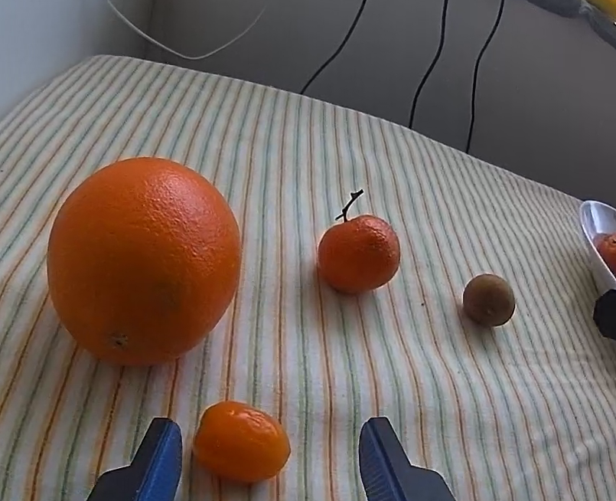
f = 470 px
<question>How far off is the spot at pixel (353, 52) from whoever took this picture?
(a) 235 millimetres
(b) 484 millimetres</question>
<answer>(b)</answer>
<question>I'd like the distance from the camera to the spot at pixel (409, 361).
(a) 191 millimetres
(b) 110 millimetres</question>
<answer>(a)</answer>
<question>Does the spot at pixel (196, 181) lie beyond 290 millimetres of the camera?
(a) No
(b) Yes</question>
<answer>(a)</answer>
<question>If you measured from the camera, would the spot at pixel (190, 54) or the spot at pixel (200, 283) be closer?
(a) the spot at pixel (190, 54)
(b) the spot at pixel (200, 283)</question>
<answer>(b)</answer>
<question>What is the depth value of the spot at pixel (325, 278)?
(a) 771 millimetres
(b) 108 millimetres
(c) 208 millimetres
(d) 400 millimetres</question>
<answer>(c)</answer>
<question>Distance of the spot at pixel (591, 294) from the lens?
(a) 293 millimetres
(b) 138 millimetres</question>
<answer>(a)</answer>
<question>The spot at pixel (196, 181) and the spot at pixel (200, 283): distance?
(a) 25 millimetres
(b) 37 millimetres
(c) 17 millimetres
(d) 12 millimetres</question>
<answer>(b)</answer>
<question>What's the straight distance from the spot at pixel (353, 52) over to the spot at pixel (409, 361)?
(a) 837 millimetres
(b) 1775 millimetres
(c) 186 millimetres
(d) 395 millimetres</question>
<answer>(d)</answer>
